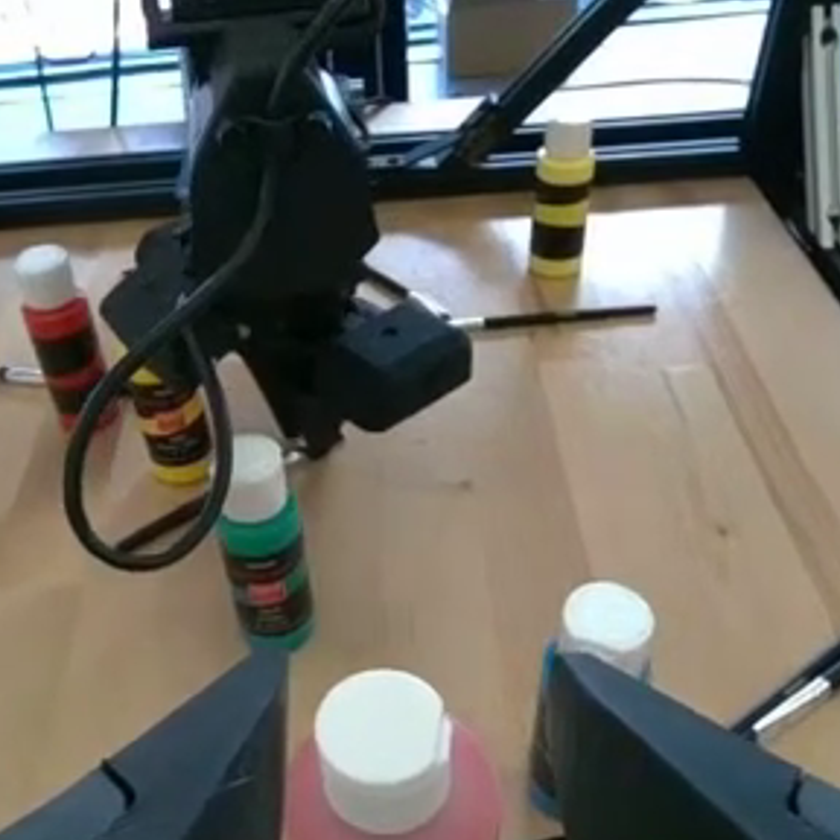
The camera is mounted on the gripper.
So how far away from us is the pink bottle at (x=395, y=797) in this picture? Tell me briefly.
Approximately 18cm.
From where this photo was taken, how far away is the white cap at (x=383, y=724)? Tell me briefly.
Roughly 19cm.
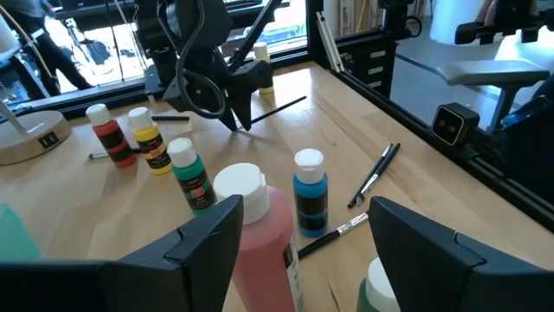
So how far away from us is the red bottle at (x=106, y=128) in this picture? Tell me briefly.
Approximately 41cm.
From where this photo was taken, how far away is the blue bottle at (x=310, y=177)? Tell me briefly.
Roughly 26cm.
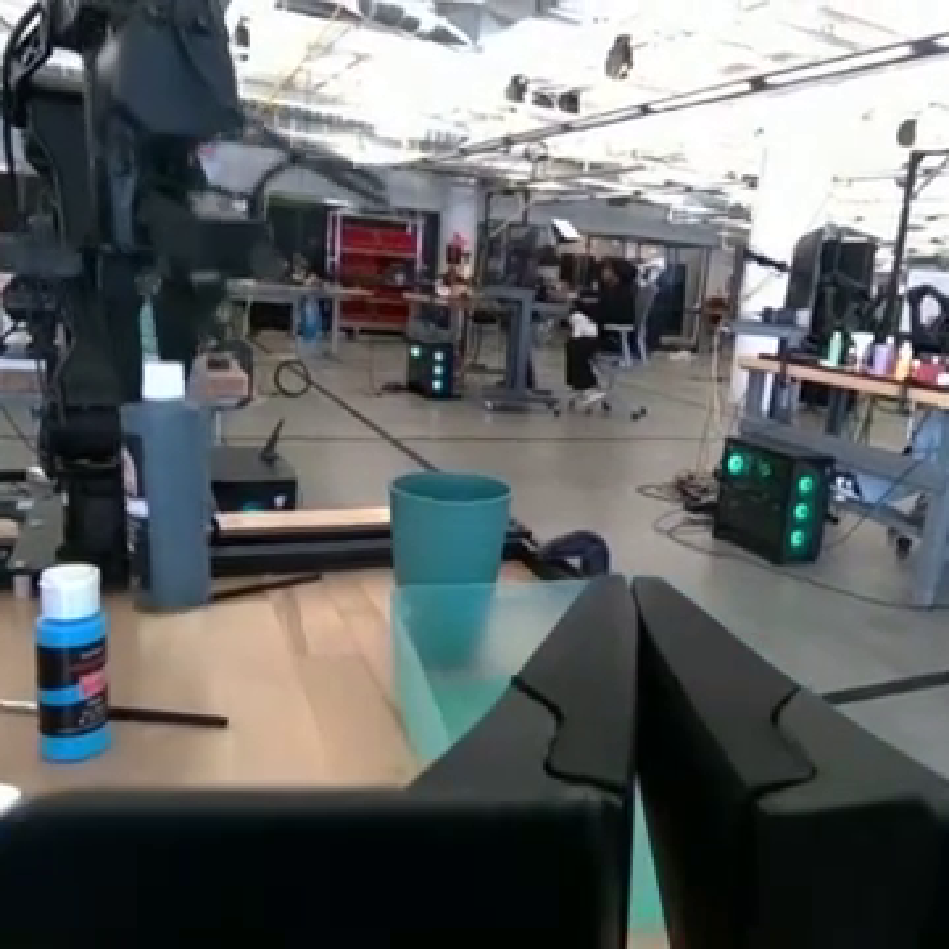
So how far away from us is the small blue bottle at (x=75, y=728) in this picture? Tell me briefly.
Approximately 44cm.
